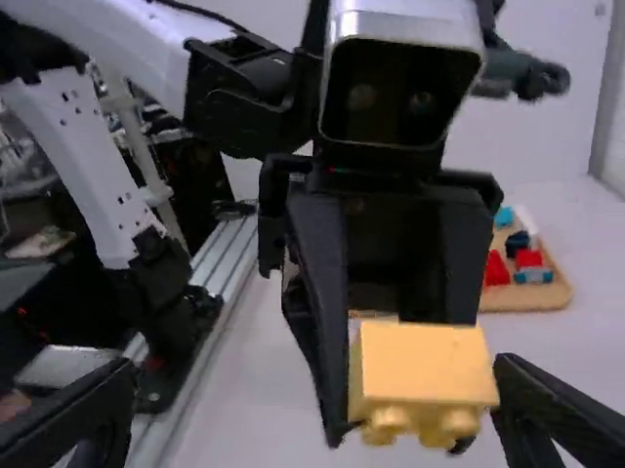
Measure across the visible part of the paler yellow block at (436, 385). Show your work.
Actual span ≈ 3.5 cm
Endpoints: (349, 381), (496, 388)
Apparent span = √((496 − 349)² + (388 − 381)²) = 147 px
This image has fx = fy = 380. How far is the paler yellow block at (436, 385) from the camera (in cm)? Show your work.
Distance from the camera = focal length × actual span / apparent span = 380 × 3.5 / 147 = 9.0 cm
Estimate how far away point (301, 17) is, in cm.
71.7
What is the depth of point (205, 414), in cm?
46.7
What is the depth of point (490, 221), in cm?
13.9
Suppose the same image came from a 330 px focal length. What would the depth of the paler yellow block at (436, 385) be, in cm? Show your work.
Distance from the camera = focal length × actual span / apparent span = 330 × 3.5 / 147 = 7.9 cm
